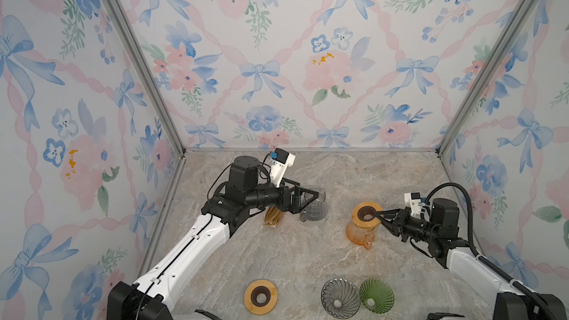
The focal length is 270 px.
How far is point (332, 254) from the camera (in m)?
0.93
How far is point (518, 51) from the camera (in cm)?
86.9
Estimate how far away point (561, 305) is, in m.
0.43
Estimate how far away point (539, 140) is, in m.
0.78
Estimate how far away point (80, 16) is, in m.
0.70
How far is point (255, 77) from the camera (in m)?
1.02
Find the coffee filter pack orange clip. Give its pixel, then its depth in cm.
(273, 216), 97.0 cm
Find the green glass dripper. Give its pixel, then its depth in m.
(377, 294), 0.826 m
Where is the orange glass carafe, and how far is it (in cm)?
(358, 237), 97.3 cm
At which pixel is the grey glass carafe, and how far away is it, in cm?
(317, 210), 97.2 cm
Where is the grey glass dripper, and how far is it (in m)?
(340, 298), 0.814 m
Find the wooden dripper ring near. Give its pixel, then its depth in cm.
(261, 296), 83.6 cm
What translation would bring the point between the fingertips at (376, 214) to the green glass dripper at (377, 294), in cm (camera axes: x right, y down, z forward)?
-0.7, 23.9, -3.0
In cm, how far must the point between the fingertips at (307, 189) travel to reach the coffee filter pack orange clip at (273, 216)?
27.6
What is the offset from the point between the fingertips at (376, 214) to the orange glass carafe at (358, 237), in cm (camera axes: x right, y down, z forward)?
-2.9, 9.8, 11.7
